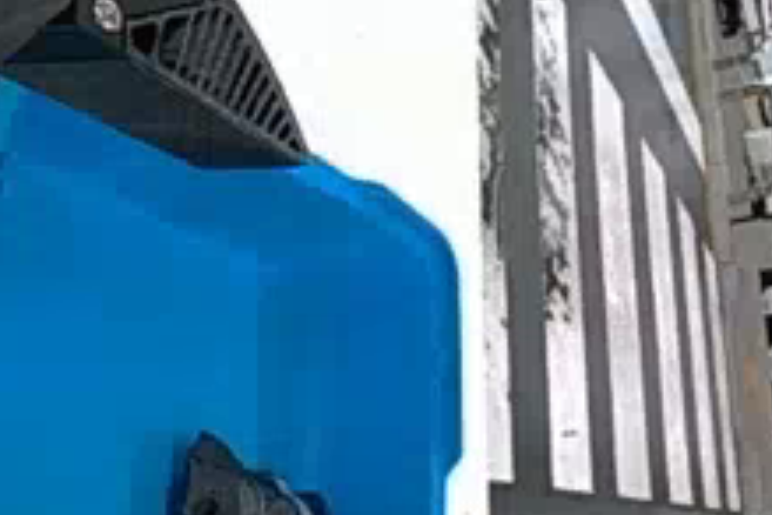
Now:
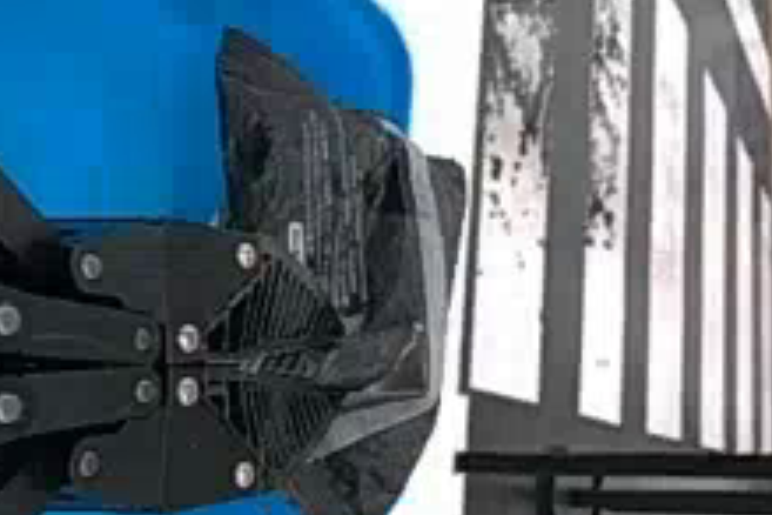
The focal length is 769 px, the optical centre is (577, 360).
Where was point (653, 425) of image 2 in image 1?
[624, 488]
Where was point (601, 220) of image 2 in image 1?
[557, 294]
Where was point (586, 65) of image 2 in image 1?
[532, 147]
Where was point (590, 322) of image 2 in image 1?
[555, 395]
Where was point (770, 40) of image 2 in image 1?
[698, 103]
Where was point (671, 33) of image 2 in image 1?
[606, 106]
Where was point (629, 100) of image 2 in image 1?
[573, 176]
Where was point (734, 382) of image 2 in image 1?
[696, 435]
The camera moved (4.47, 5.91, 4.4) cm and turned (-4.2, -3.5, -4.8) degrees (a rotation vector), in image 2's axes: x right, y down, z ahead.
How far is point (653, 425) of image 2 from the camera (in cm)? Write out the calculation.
Match in image 1: (624, 488)
Lens distortion: small
With the camera's turn undone = (624, 488) rotated by (4.2, 3.5, 4.8) degrees = (662, 437)
Shift in y = 437 - 425 = 12 px
Pixels from centre = 437 - 360 = 77 px
Depth = (focal length * move down - pixels from centre * move ahead) / shift = (769 * 5.91 - 77 * 4.4) / 12 = (4544.79 - 338.8) / 12 = 4205.99 / 12 = 350.5 cm
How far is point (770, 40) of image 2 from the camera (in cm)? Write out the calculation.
Match in image 1: (698, 103)
Lens distortion: small
With the camera's turn undone = (698, 103) rotated by (4.2, 3.5, 4.8) degrees = (775, 49)
Shift in y = 49 - 40 = 9 px, too small to triangulate
Estimated depth ≈ 688.7 cm
